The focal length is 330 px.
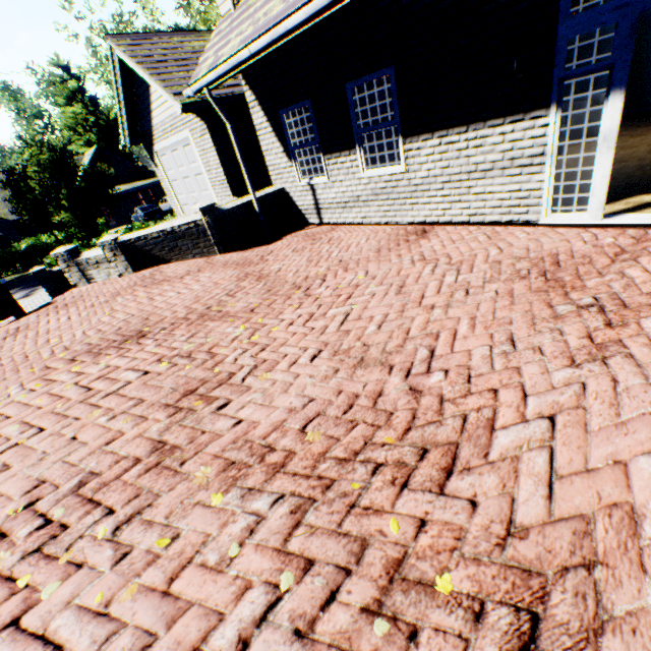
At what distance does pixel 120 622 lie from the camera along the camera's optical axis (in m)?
1.70

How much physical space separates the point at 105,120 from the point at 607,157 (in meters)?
74.4

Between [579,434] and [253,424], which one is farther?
[253,424]

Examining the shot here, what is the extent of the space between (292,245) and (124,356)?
4164 millimetres

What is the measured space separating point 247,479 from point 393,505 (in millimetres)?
1011

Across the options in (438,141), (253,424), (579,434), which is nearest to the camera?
(579,434)

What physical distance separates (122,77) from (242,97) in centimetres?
426

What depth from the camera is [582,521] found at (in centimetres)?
167

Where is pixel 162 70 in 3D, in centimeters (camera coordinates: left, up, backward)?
(464, 725, -926)

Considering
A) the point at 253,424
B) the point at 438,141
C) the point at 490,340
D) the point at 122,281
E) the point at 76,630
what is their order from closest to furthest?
the point at 76,630 < the point at 253,424 < the point at 490,340 < the point at 438,141 < the point at 122,281

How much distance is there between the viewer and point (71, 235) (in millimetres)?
24625

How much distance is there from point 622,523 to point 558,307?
2146 mm

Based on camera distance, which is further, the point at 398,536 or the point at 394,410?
the point at 394,410

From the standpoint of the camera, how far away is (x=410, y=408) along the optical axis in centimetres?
255

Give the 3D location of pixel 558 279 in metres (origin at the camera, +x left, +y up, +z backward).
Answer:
(-2.63, 0.52, -3.67)

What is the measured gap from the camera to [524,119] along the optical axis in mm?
4477

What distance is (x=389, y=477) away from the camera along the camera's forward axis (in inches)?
82.4

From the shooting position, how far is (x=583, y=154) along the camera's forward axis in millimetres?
7738

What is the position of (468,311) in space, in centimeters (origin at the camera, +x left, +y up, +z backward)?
(-154, 15, -351)

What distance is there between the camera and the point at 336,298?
176 inches

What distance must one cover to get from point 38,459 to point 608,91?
714 cm

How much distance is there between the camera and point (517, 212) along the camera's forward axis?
512 centimetres

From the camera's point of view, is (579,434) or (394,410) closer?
(579,434)
